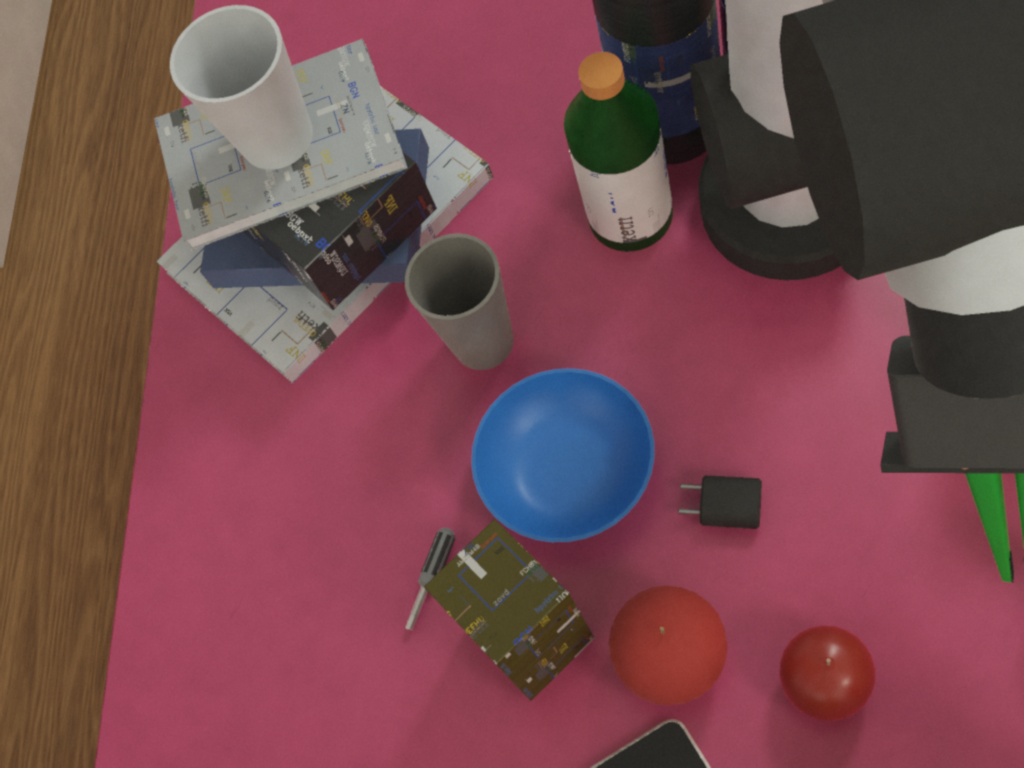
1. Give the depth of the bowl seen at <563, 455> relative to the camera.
1018 millimetres, roughly.
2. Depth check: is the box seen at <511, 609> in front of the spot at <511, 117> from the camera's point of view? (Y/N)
Y
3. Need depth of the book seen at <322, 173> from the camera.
Roughly 1001 millimetres.
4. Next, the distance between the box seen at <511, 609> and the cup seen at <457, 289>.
They're about 288 millimetres apart.
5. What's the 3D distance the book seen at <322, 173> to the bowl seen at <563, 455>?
It comes to 274 millimetres.
